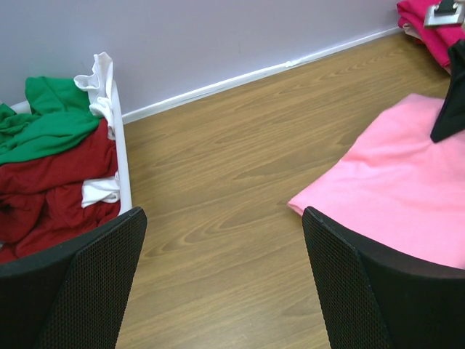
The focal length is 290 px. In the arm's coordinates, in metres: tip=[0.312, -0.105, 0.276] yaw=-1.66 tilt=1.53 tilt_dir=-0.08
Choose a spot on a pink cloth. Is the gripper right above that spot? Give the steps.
Pink cloth: at (394, 189)
Going straight down, the gripper lands at: (262, 318)
Gap right in the picture ≈ 0.200 m
Gap up in the picture ≈ 0.157 m
Picture right, in the arm's axes = (cos(yaw), sin(yaw)) = (cos(-1.66), sin(-1.66)) = (-0.089, -0.996)
Picture up, in the arm's axes = (-sin(yaw), cos(yaw)) = (0.996, -0.089)
Move = gap right × picture right + gap up × picture up = 0.200 × (-0.089, -0.996) + 0.157 × (0.996, -0.089) = (0.139, -0.213) m
Goal = tip + move = (0.312, -0.105) + (0.139, -0.213) = (0.451, -0.318) m
Distance to move = √(0.139² + (-0.213)²) = 0.254 m
Lined up (within 0.02 m)? 0.254 ≥ 0.02, so no
